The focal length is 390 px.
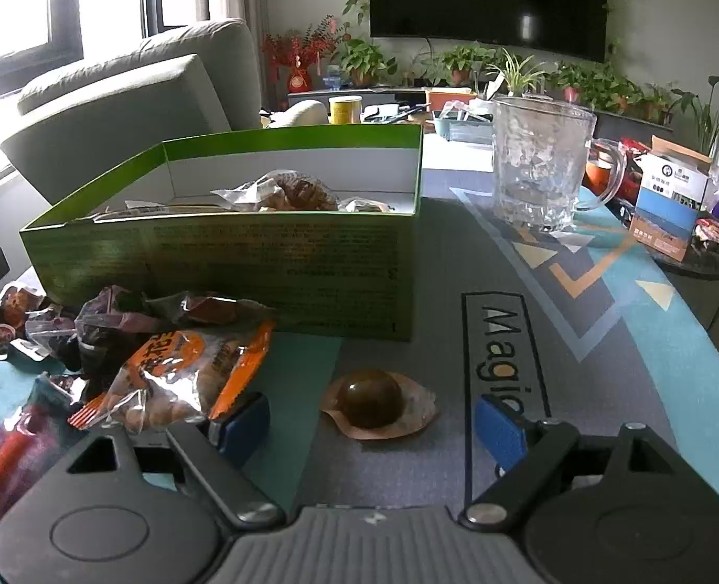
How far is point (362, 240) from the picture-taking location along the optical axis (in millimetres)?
166

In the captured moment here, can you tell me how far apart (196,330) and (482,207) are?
26.9 centimetres

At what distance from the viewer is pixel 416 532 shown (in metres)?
0.050

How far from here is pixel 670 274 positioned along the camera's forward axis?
61.7 cm

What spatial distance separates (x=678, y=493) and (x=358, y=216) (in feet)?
0.475

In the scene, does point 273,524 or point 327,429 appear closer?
point 273,524

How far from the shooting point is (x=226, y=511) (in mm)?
55

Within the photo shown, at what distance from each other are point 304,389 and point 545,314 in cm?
14.2

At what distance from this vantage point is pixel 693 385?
0.149 meters

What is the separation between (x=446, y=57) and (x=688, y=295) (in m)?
2.094

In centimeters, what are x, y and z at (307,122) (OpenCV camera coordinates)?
(-14.3, -46.1, 98.4)

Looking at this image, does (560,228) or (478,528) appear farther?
(560,228)

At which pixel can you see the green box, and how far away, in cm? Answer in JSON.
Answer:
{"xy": [243, 252], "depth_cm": 17.9}

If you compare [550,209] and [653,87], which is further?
[653,87]

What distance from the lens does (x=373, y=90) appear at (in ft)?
7.228

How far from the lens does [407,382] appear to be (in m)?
0.170

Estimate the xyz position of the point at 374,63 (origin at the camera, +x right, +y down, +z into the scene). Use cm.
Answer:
(8.0, -141.9, 212.0)

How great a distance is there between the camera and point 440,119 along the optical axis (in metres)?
0.918
